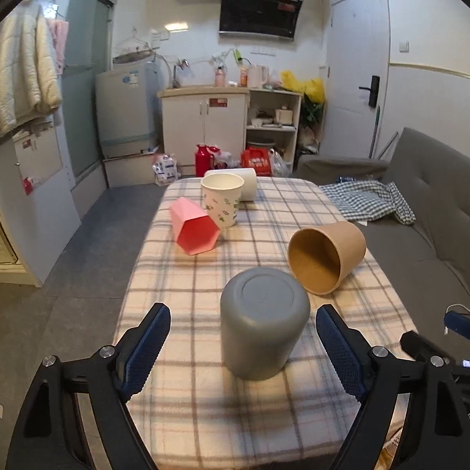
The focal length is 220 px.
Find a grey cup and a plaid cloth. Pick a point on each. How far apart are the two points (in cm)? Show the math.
Grey cup: pixel (264, 324), depth ≈ 14.0 cm
Plaid cloth: pixel (186, 409), depth ≈ 16.4 cm
Gap in the image plane ≈ 12.2 cm
Depth gap = 16.4 − 14.0 = 2.4 cm
Total distance = √(gap in the image plane² + depth gap²) = √(12.2² + 2.4²) = 12.4 cm
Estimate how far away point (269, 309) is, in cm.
14.7
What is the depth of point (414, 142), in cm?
78.9
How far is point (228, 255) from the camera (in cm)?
33.7
